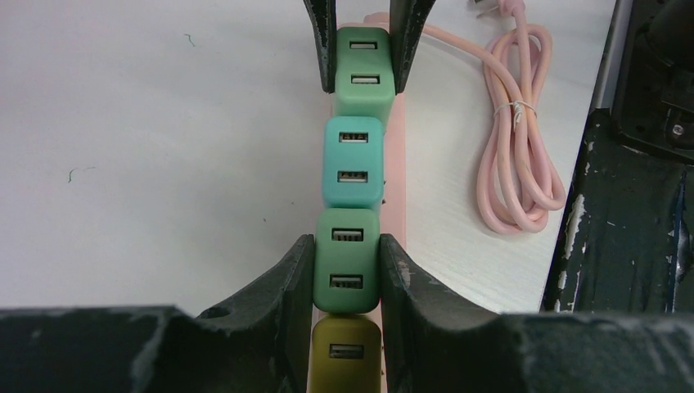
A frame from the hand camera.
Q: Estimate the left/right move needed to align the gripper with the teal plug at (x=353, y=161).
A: Right by 0.1 inches.
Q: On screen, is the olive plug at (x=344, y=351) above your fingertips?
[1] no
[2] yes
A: 1
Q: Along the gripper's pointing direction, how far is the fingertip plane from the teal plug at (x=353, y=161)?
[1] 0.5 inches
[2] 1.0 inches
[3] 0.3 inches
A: 2
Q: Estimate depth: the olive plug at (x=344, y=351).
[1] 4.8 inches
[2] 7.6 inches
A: 1
